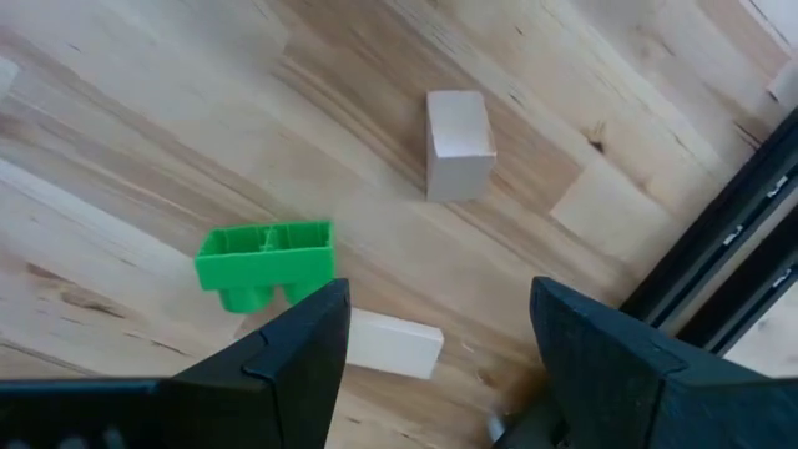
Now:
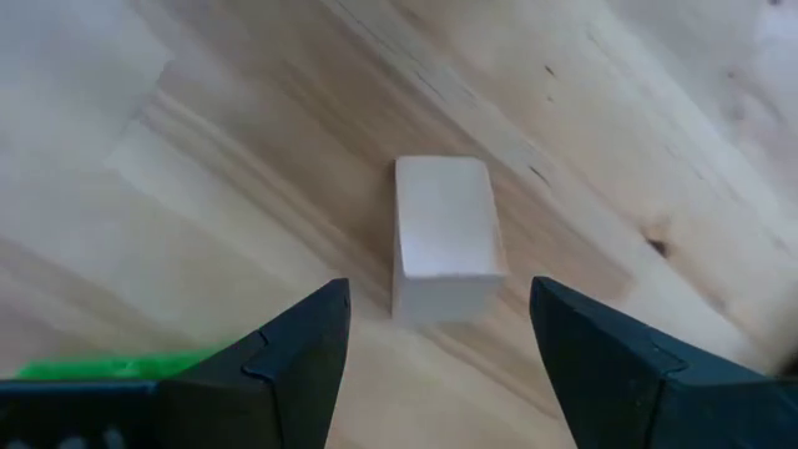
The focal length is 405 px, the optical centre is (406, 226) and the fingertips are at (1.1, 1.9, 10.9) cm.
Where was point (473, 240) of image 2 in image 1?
[475, 136]
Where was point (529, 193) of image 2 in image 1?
[510, 113]
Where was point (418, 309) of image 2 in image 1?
[445, 186]
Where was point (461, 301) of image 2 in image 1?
[470, 178]
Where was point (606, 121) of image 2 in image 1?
[557, 62]
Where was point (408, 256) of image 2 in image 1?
[437, 146]
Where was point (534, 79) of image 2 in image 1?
[509, 36]
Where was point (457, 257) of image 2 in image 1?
[466, 144]
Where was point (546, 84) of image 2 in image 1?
[518, 39]
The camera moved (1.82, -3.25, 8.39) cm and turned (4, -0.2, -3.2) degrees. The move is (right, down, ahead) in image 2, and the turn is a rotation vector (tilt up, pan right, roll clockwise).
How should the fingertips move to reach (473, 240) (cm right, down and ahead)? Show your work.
Match in image 1: (475, 136)
Lens distortion: small
With the camera's turn undone = (475, 136) rotated by (-4, 0.2, 3.2) degrees = (480, 169)
Disparity in y = 169 - 240 = -71 px
Pixels from centre = 169 - 226 = -57 px
Depth = (focal length × move down - pixels from centre × move ahead) / disparity = (405 × (-3.25) - (-57) × 8.39) / (-71) = (-1316.25 - (-478.23)) / (-71) = -838.02 / (-71) = 11.8 cm
Right of the camera = (x - centre x) × depth / focal length = (473 - 406) × 11.8 / 405 = 2.0 cm
Down from the camera = (y - centre y) × depth / focal length = (240 - 226) × 11.8 / 405 = 0.4 cm
From the fingertips = (right, down, depth) - fingertips = (2.0, 0.4, 11.8) - (1.1, 1.9, 10.9) = (0.9, -1.5, 0.9) cm
Between the fingers? maybe
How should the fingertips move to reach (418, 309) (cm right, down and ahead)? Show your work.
Match in image 1: (445, 186)
Lens distortion: small
With the camera's turn undone = (445, 186) rotated by (-4, 0.2, 3.2) degrees = (448, 217)
Disparity in y = 217 - 309 = -92 px
Pixels from centre = 217 - 226 = -9 px
Depth = (focal length × move down - pixels from centre × move ahead) / disparity = (405 × (-3.25) - (-9) × 8.39) / (-92) = (-1316.25 - (-75.51)) / (-92) = -1240.74 / (-92) = 13.5 cm
Right of the camera = (x - centre x) × depth / focal length = (418 - 406) × 13.5 / 405 = 0.4 cm
Down from the camera = (y - centre y) × depth / focal length = (309 - 226) × 13.5 / 405 = 2.8 cm
From the fingertips = (right, down, depth) - fingertips = (0.4, 2.8, 13.5) - (1.1, 1.9, 10.9) = (-0.7, 0.9, 2.6) cm
Between the fingers? no
